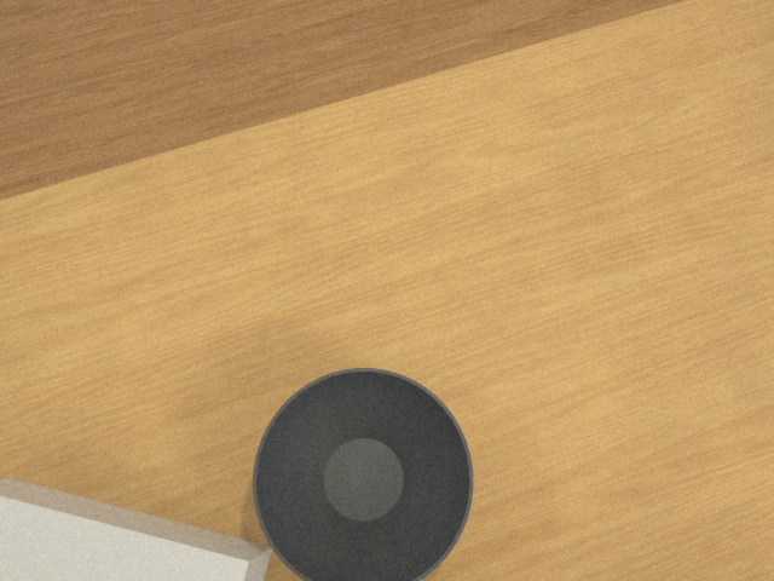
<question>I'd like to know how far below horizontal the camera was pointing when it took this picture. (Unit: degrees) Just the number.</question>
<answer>73</answer>
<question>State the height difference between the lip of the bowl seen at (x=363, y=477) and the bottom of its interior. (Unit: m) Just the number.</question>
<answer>0.040</answer>
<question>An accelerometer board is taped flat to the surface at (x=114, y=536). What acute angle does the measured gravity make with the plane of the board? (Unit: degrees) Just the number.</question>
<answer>90</answer>
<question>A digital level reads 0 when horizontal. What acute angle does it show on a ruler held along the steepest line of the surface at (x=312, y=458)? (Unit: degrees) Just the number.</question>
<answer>48</answer>
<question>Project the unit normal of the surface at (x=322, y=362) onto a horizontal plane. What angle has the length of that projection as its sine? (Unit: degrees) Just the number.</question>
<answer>0</answer>
